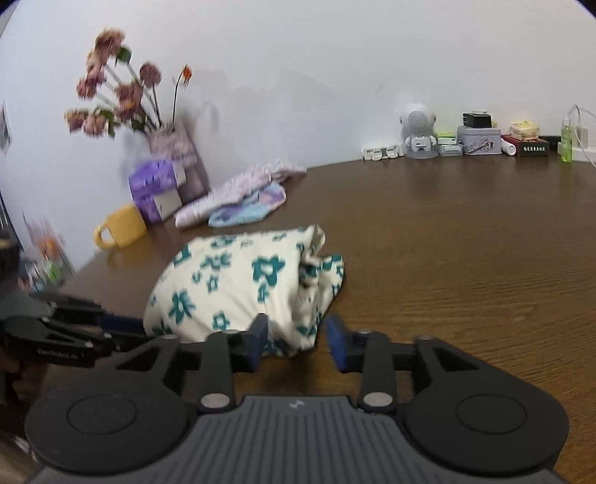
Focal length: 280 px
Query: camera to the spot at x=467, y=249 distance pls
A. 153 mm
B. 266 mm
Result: B.
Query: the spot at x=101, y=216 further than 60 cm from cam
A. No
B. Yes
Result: B.
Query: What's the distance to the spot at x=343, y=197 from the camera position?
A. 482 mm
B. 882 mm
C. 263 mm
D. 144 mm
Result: A.
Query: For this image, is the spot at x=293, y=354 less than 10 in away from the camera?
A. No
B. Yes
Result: B.
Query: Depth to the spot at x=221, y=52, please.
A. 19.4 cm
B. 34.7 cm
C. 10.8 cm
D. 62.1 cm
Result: D.
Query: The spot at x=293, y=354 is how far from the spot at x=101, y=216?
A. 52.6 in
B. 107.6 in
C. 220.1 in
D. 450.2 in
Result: A.
